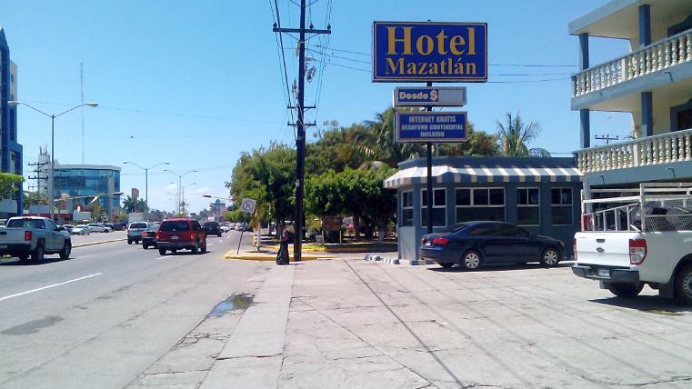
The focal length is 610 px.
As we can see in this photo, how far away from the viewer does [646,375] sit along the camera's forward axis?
7.14 metres

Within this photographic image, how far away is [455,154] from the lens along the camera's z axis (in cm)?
4217

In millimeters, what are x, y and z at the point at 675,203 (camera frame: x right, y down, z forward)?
(6933, 182, 12911)

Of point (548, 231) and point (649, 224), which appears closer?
point (649, 224)

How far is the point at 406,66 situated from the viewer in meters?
24.1

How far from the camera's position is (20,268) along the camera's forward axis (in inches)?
919

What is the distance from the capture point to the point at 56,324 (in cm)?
1093

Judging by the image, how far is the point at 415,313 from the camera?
38.5 feet

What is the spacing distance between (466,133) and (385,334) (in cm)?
1564

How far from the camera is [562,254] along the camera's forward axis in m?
20.5

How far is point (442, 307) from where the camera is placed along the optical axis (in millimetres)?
12291

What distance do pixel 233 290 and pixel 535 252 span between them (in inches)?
391

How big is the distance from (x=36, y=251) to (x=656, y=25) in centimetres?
2548

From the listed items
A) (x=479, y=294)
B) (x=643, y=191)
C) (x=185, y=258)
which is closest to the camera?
(x=643, y=191)

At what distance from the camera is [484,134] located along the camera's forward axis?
144ft

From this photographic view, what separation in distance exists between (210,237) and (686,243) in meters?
61.9

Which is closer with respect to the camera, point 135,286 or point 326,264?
point 135,286

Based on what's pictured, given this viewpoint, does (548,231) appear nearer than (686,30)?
No

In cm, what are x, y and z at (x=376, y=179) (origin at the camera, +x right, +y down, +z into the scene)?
(185, -90, 3671)

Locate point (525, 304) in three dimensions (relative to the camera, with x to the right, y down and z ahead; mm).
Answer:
(3648, 2231, 12488)

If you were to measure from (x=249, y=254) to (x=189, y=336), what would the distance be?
21.0m

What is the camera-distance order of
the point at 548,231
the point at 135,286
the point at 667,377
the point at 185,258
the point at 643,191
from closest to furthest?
the point at 667,377, the point at 643,191, the point at 135,286, the point at 548,231, the point at 185,258

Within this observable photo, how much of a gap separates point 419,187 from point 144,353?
55.9ft
